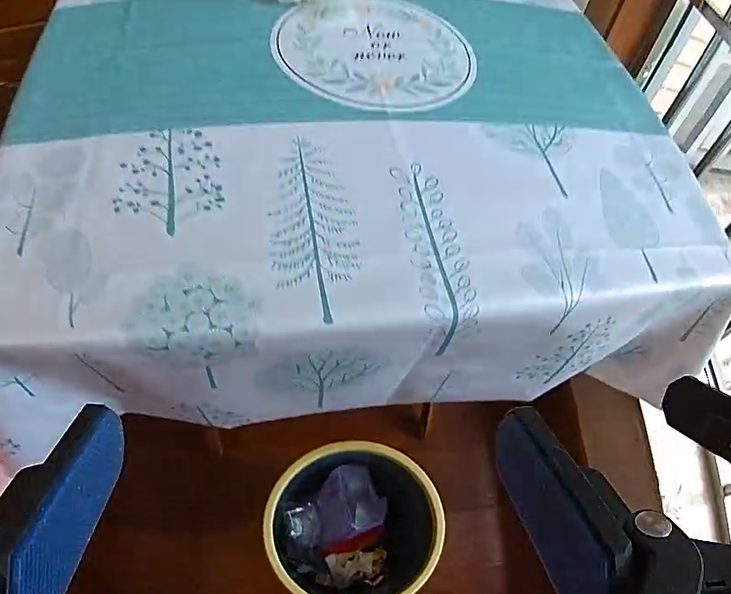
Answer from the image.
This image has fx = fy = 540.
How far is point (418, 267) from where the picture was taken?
That's 0.373 m.
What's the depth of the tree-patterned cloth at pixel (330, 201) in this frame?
The depth is 0.392 m.
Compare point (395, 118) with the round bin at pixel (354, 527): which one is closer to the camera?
Point (395, 118), by the look of it.
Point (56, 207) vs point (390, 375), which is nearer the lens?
point (56, 207)
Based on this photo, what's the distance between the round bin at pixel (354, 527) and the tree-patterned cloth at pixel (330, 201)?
I'd say 0.551 m.
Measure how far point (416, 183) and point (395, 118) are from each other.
That's roughly 0.075 m.
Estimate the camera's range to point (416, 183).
I'd say 0.411 m.
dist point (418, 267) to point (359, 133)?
0.135 m
